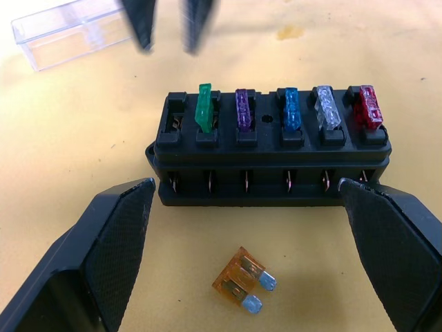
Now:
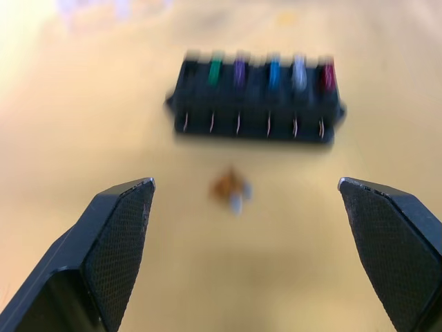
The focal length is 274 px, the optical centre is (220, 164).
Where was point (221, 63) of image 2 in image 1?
[217, 92]
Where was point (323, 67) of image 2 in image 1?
[356, 88]
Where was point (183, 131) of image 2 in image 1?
[173, 187]
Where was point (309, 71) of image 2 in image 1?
[336, 95]
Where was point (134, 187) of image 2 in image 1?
on the gripper
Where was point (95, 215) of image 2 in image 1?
on the gripper
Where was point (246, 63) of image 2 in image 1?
[250, 93]
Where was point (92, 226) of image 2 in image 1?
on the gripper
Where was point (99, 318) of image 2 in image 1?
on the gripper
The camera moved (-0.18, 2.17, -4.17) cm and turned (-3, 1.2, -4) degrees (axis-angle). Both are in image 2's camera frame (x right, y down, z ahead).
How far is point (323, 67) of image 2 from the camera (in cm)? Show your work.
In image 1: (356, 88)
Lens distortion: small
Without the rotation = (356, 88) rotated by (3, -1.2, 4) degrees = (356, 83)
Parallax in x = 356 - 323 = 33 px
Pixels from centre = 356 - 220 = 136 px
Depth = (focal length × move right - pixels from centre × move ahead) / parallax = (274 × (-0.18) - 136 × (-4.17)) / 33 = (-49.32 - (-567.12)) / 33 = 517.8 / 33 = 15.7 cm
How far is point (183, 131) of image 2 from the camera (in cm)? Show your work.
In image 1: (173, 187)
Lens distortion: small
Without the rotation = (173, 187) rotated by (3, -1.2, 4) degrees = (166, 169)
Parallax in y = 169 - 131 = 38 px
Pixels from centre = 169 - 164 = 5 px
Depth = (focal length × move down - pixels from centre × move ahead) / parallax = (274 × 2.17 - 5 × (-4.17)) / 38 = (594.58 - (-20.85)) / 38 = 615.43 / 38 = 16.2 cm
